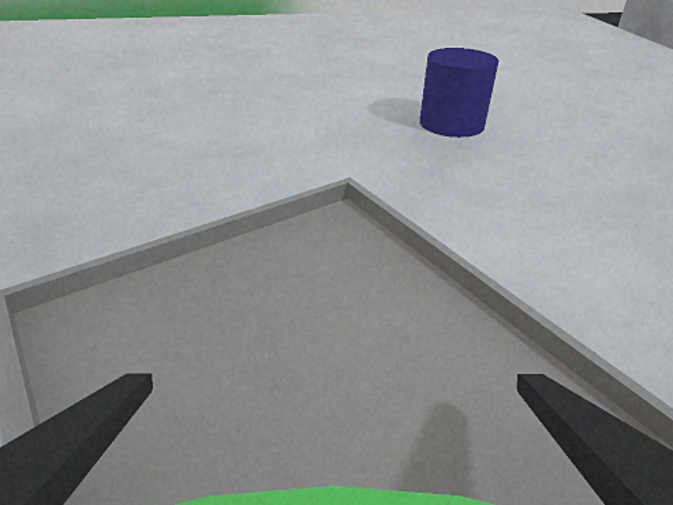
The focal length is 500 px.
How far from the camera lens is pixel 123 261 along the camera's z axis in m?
0.20

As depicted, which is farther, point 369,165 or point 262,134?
point 262,134

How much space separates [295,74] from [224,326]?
0.30m

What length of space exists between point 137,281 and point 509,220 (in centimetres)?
17.7

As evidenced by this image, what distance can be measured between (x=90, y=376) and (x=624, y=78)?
0.46 m

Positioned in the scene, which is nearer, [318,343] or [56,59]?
[318,343]

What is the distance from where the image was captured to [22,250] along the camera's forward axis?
0.734 ft

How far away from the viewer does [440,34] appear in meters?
0.53

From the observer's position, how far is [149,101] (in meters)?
0.37

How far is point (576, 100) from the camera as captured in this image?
15.15 inches

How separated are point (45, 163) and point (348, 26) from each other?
14.81 inches

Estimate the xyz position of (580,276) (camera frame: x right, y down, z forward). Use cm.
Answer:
(10.6, 1.0, 21.6)

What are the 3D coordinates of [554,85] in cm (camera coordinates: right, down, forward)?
(18.1, -13.8, 41.1)

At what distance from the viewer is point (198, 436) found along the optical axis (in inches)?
5.87

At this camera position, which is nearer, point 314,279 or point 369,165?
point 314,279

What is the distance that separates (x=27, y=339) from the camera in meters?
0.18

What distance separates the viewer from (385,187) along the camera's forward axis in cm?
27.4
